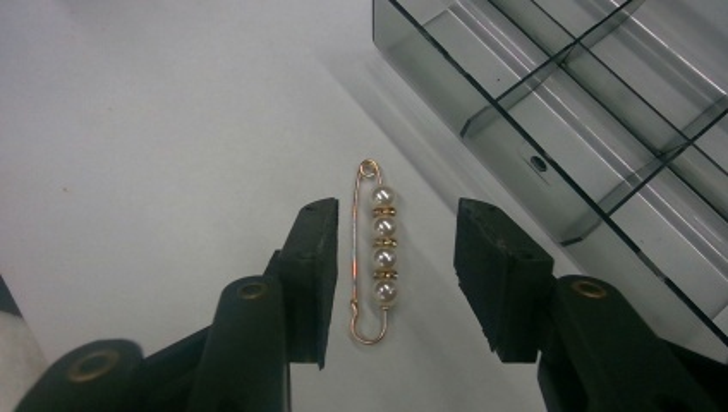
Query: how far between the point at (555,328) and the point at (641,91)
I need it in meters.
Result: 0.162
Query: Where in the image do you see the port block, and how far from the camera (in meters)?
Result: not in this picture
